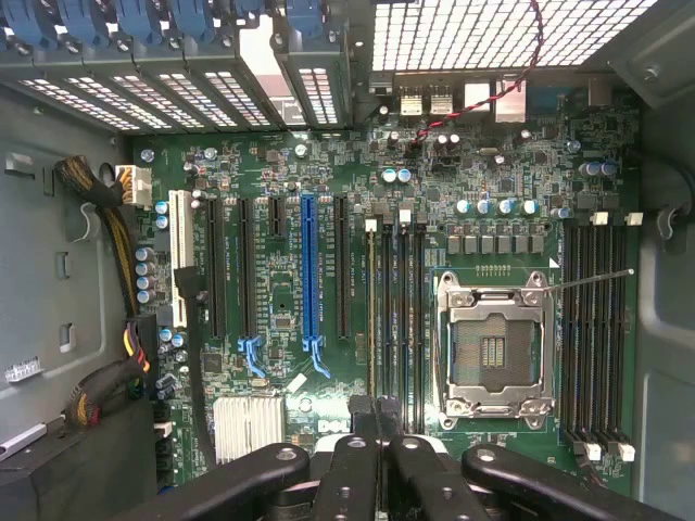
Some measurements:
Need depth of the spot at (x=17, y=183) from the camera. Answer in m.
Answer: 0.194 m
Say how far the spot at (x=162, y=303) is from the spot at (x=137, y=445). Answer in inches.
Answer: 3.4 in
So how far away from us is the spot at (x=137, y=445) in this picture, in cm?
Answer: 24.3 cm
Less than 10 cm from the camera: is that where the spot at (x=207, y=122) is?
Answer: No
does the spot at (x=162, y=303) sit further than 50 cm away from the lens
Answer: No
